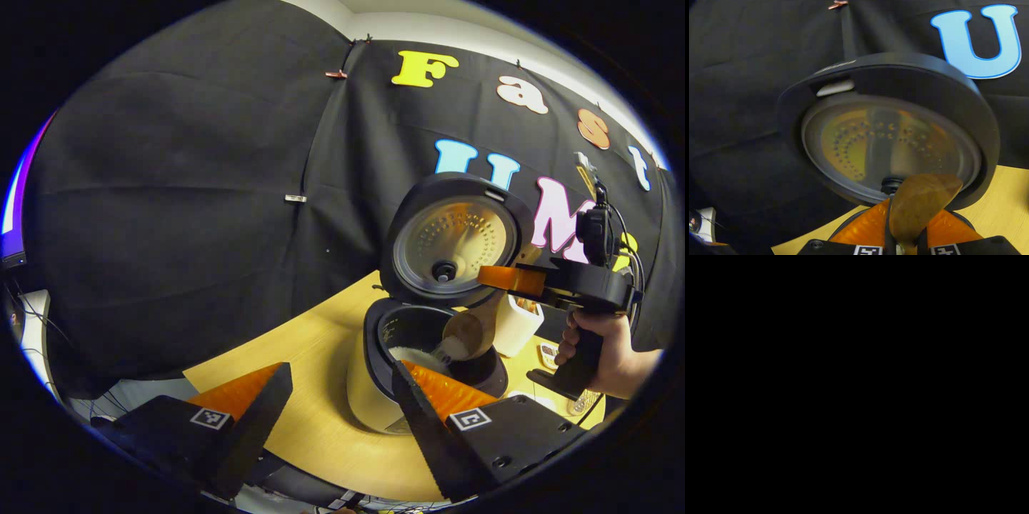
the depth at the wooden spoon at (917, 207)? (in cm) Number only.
8.5
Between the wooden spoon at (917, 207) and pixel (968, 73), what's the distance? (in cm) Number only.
61.7
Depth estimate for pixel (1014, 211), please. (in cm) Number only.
26.6
